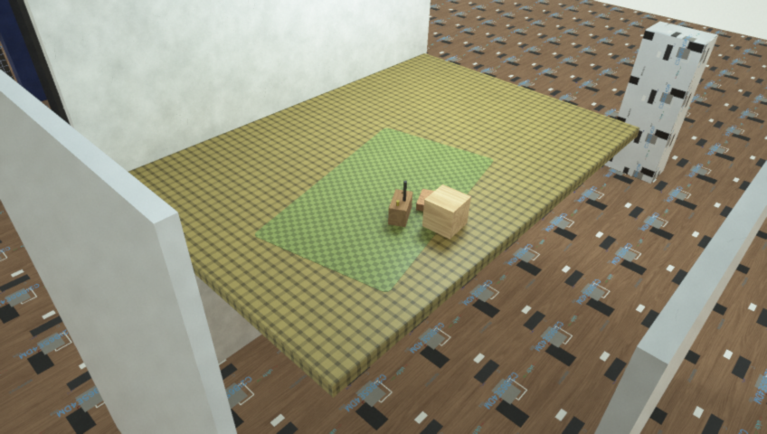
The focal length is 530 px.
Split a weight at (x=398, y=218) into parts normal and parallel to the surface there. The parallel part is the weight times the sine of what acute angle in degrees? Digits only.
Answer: 90
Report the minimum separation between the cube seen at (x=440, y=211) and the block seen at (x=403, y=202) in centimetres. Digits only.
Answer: 3.0
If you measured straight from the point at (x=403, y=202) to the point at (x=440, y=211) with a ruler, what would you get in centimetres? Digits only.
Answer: 8.0
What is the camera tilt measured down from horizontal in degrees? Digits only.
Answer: 38
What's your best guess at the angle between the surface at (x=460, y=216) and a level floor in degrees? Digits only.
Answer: 90
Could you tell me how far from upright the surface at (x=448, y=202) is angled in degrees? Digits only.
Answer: 90
